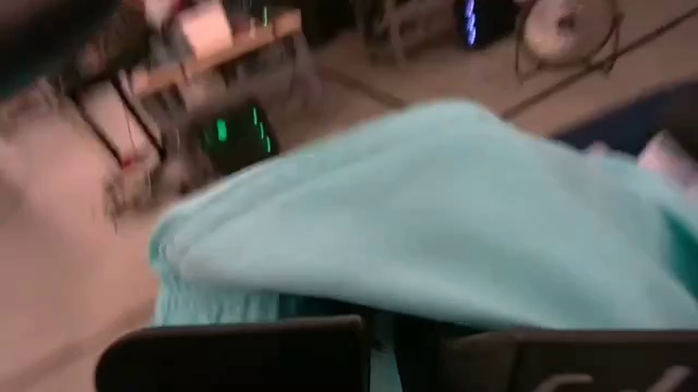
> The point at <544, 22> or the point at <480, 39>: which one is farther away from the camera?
point at <480, 39>
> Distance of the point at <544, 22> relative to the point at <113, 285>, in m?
3.29
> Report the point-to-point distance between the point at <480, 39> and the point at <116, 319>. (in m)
3.55
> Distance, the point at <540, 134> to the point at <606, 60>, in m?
1.06
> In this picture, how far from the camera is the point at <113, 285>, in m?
2.11
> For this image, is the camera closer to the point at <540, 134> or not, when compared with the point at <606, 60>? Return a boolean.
True
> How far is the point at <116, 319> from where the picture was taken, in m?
1.87
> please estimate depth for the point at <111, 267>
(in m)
2.28
